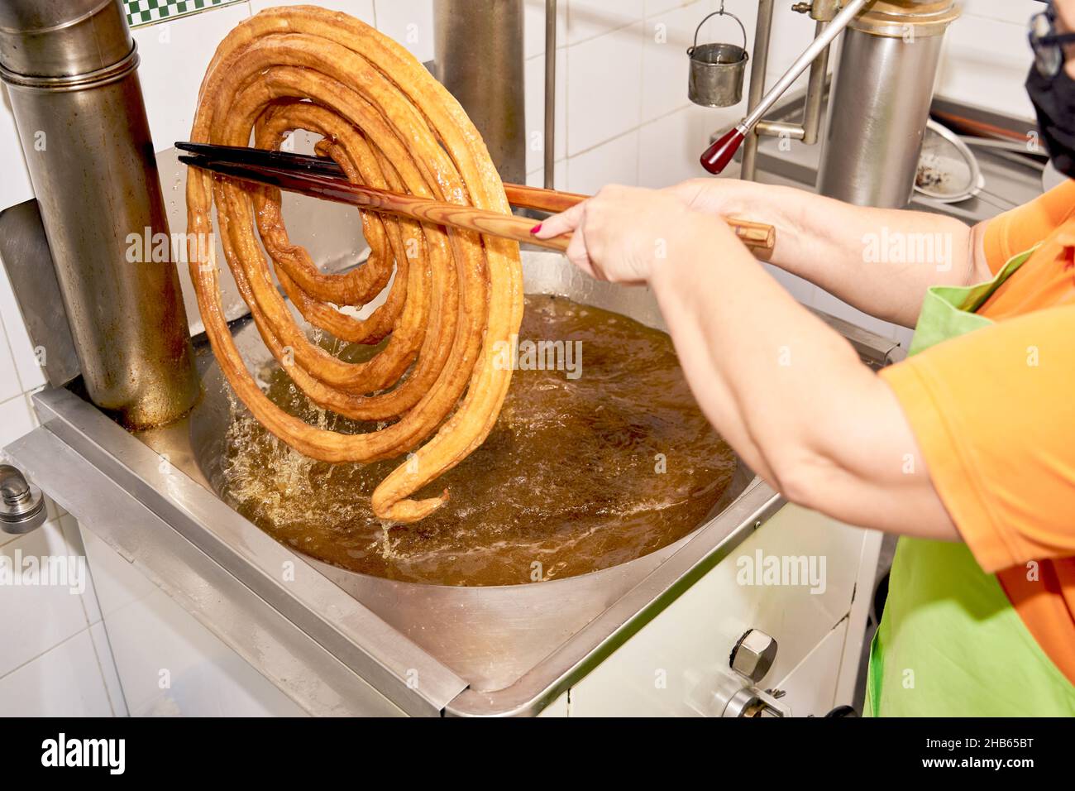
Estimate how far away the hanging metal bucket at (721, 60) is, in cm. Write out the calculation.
Edge pixels: (721, 0), (724, 108)
Physical span ≈ 19.2 cm
Apparent span = √((724 - 721)² + (108 - 0)²) = 108 px
Focal length ≈ 1030 px
Distance = focal length · physical span / apparent span = 1030 · 19.2 / 108 = 183.1 cm
